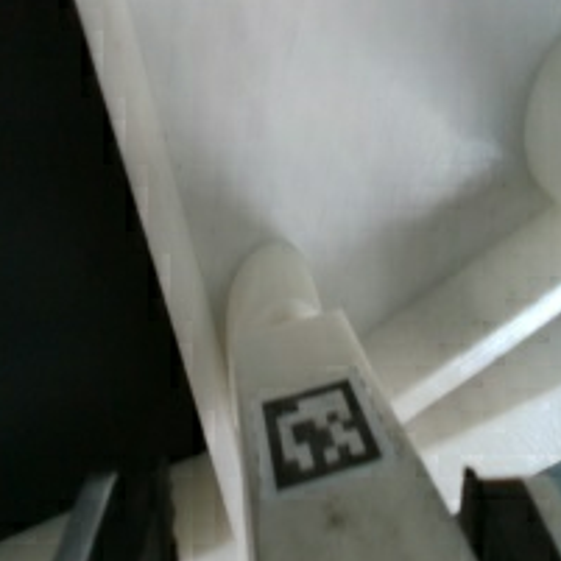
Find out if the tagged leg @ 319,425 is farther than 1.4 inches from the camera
Yes
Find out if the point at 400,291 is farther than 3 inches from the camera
Yes
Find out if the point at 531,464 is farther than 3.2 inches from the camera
Yes
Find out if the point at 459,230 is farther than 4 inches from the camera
Yes
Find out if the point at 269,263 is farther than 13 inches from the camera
No
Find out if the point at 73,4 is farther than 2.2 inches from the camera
Yes
